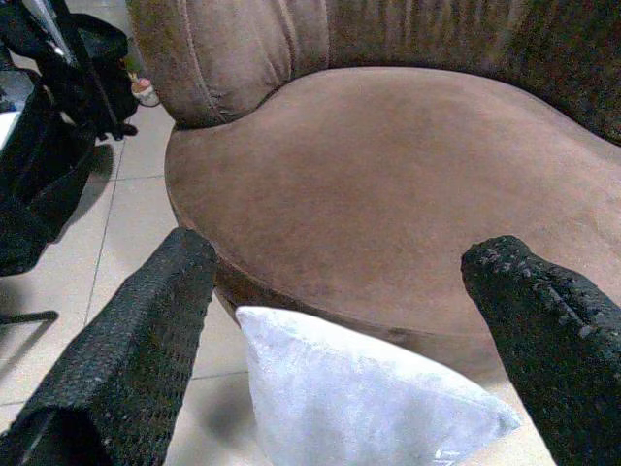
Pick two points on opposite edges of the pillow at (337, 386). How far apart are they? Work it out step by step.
Actual size ≈ 24.2 cm
Opposite edges: (249, 386), (479, 386)
Size in pixels = 479 - 249 = 230 px
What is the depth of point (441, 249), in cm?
46.4
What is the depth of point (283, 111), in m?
0.644
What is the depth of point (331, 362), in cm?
39.2
